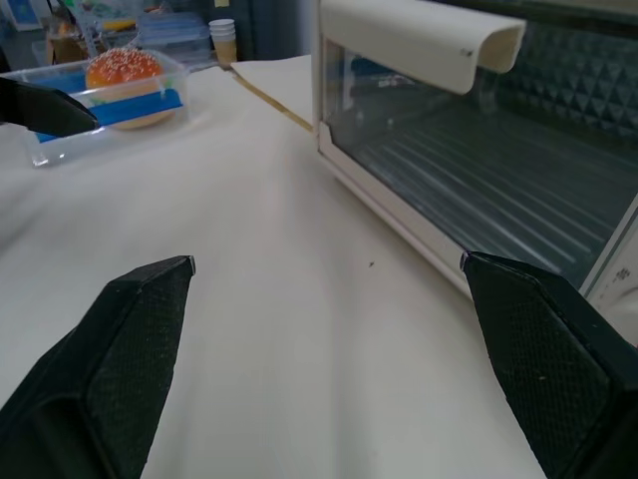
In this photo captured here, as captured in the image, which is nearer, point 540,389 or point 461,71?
point 540,389

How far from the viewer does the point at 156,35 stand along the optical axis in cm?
104.3

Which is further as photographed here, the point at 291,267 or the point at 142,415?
the point at 291,267

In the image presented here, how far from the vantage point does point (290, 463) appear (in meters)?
0.18

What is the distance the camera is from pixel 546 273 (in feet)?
0.25

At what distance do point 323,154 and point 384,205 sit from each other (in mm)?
90

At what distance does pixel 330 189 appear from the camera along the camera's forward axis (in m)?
0.36

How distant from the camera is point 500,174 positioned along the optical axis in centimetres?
30.9

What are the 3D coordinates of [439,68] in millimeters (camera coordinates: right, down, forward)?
(52, -71, 164)

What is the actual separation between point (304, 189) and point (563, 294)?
11.79 inches

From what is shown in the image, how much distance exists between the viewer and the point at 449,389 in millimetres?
204

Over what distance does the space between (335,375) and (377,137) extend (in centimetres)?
22.1

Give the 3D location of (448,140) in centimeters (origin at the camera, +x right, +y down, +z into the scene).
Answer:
(11.9, -8.7, 35.0)

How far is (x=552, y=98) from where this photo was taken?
0.34 meters

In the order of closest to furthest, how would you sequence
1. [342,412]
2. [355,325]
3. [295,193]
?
[342,412]
[355,325]
[295,193]

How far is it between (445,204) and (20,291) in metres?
0.30

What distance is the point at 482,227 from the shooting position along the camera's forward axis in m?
0.26

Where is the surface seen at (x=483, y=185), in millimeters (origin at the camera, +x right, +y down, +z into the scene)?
(129, -40, 297)

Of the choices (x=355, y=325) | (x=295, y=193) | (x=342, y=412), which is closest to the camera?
(x=342, y=412)

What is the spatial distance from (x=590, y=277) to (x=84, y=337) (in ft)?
0.59

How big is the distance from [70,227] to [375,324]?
265mm

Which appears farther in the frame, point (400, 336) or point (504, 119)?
point (504, 119)

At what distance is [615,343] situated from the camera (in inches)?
2.38
